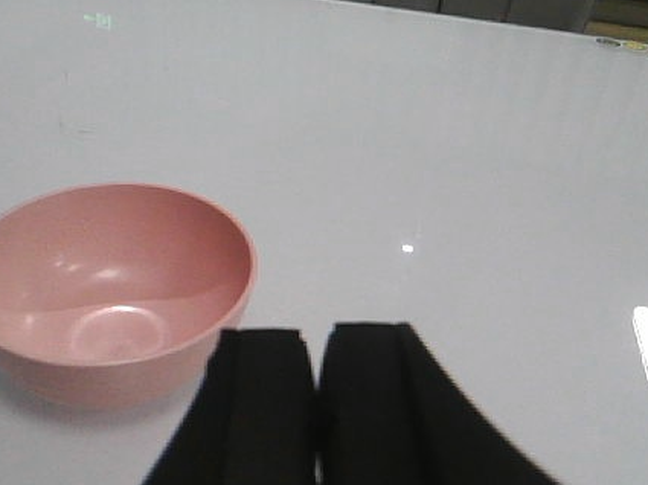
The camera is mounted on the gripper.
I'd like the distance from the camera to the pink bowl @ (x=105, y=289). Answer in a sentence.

As far as I can tell, the pink bowl @ (x=105, y=289) is 40.1 centimetres from the camera.

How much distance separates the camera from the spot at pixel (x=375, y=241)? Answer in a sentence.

The distance between the lens and the spot at pixel (x=375, y=241) is 48.6 centimetres.

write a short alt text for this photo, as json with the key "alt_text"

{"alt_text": "pink bowl on a glossy white surface beside a black gripper"}

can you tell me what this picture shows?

an empty pink bowl sits on a glossy white surface, with the black jaws of a gripper at the bottom of the view.

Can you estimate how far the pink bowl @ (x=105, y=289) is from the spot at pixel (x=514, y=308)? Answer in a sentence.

The spot at pixel (x=514, y=308) and the pink bowl @ (x=105, y=289) are 23.3 centimetres apart.

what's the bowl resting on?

a shiny white surface

